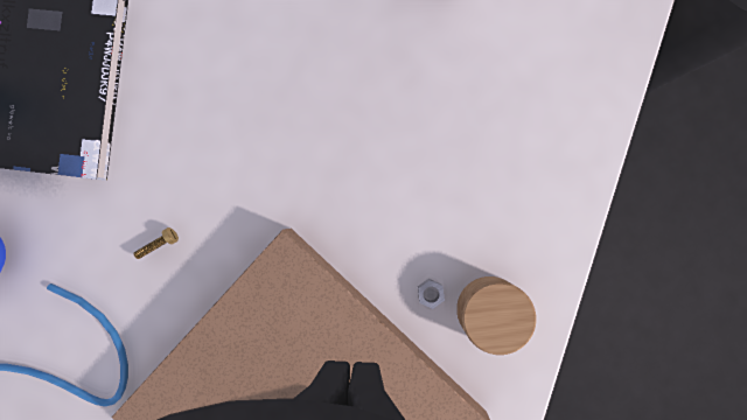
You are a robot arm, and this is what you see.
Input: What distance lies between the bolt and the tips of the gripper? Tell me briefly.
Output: 191mm in a straight line.
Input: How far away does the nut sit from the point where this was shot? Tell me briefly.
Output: About 269mm.
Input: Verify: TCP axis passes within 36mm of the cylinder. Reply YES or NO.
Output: NO
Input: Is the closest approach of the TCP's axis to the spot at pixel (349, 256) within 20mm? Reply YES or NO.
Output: NO
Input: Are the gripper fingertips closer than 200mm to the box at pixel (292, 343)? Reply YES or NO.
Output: YES
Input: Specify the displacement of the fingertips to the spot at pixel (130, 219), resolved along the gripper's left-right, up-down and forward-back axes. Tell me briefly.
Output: It needs 164mm to the left, 58mm up and 131mm forward.
